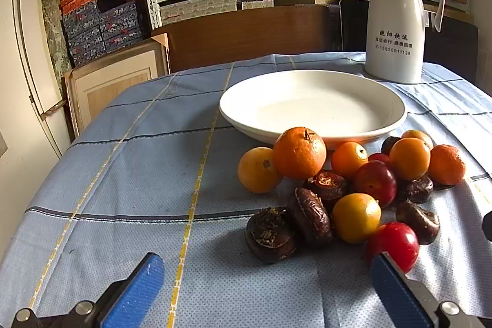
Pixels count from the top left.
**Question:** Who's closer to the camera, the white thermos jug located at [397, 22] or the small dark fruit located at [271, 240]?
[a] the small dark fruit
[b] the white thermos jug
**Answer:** a

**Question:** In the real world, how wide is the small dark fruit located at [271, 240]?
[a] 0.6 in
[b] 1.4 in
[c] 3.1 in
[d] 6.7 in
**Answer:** b

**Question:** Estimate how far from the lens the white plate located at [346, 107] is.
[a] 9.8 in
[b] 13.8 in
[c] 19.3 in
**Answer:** b

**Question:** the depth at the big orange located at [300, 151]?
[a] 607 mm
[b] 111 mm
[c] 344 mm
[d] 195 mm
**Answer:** d

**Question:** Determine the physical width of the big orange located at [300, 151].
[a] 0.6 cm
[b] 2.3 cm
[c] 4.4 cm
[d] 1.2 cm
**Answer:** c

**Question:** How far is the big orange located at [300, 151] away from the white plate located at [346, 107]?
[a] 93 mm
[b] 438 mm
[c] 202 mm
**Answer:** c

